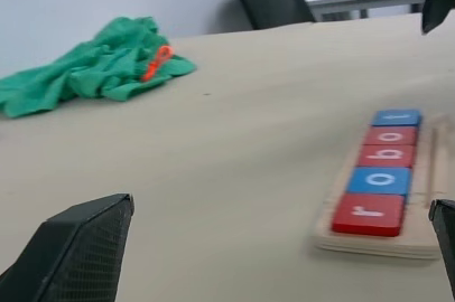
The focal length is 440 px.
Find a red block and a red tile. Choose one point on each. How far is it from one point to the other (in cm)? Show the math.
Red block: pixel (361, 215), depth ≈ 21.1 cm
Red tile: pixel (379, 134), depth ≈ 29.1 cm
Offset across the image ≈ 5.8 cm
Depth offset = 29.1 − 21.1 = 8.0 cm
Distance = √(offset across the image² + depth offset²) = √(5.8² + 8.0²) = 9.9 cm
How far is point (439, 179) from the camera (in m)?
0.23
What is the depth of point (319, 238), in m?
0.21
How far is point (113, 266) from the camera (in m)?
0.09
